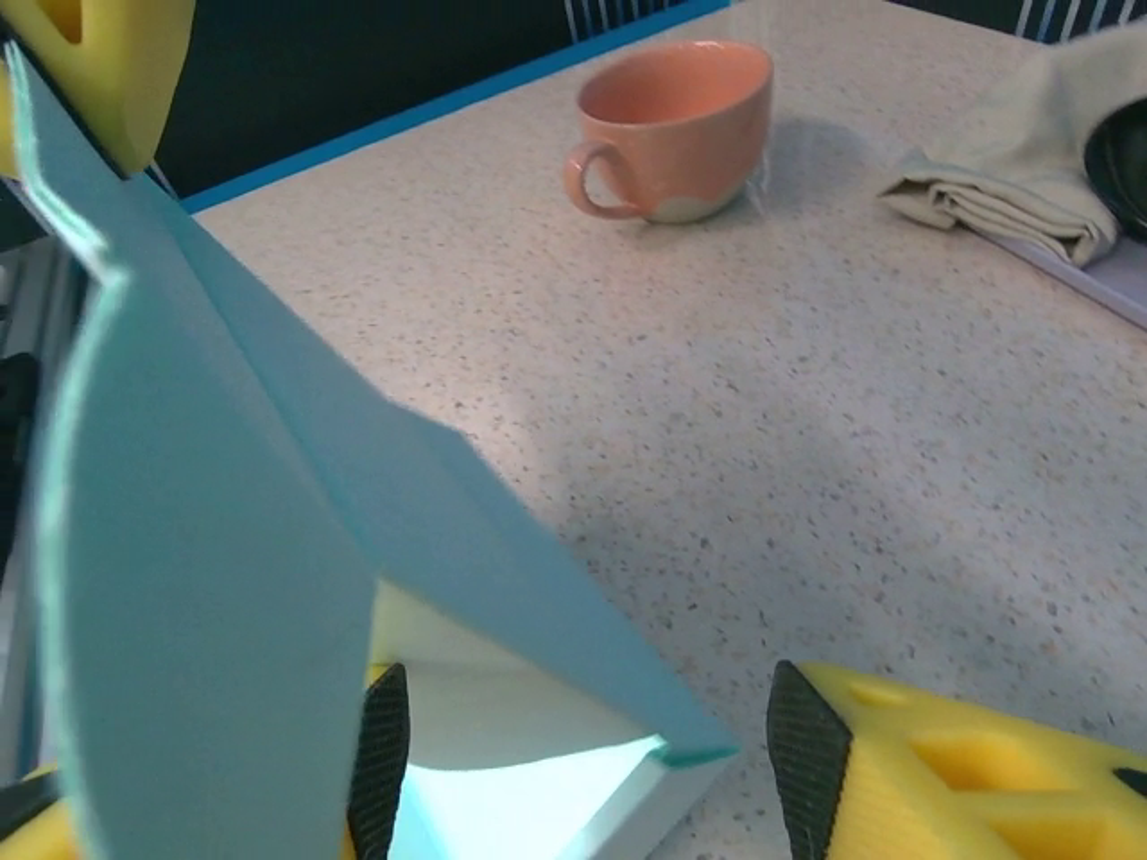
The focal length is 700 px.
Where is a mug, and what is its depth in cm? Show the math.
Position in the image: (655, 135)
Endpoints: (581, 123), (766, 137)
Size in the image = √((766 − 581)² + (137 − 123)²) = 186 px
True size ≈ 11.0 cm
Distance = focal length × true size / size in the image = 700 × 11.0 / 186 = 41.4 cm
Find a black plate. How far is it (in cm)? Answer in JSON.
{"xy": [1117, 144], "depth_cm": 36.3}
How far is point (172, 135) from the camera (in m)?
0.631
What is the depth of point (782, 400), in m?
0.332
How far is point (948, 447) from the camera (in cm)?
29.6
